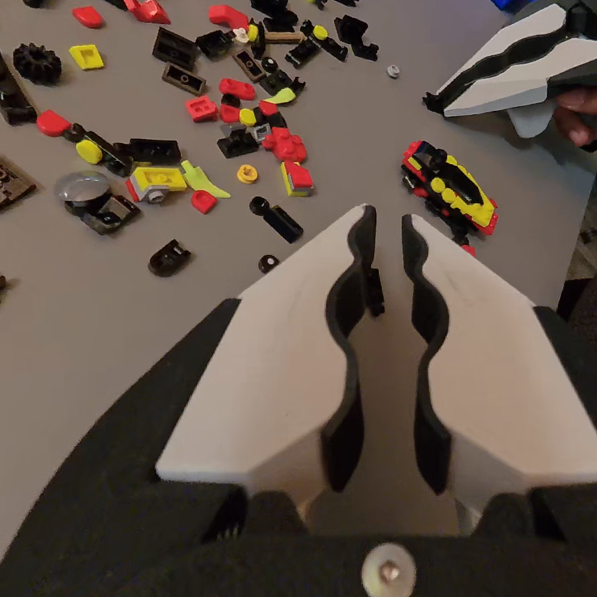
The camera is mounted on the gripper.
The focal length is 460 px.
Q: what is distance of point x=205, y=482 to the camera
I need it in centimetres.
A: The camera is 7.0 centimetres from point x=205, y=482.
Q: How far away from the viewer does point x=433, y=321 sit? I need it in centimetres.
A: About 10.0 centimetres.
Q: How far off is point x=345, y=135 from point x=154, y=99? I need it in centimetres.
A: About 9.1 centimetres apart.
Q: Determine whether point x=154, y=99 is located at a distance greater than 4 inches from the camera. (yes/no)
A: Yes
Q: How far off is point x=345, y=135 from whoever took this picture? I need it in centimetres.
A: I'd say 23.8 centimetres.
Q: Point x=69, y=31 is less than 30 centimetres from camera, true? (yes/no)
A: Yes
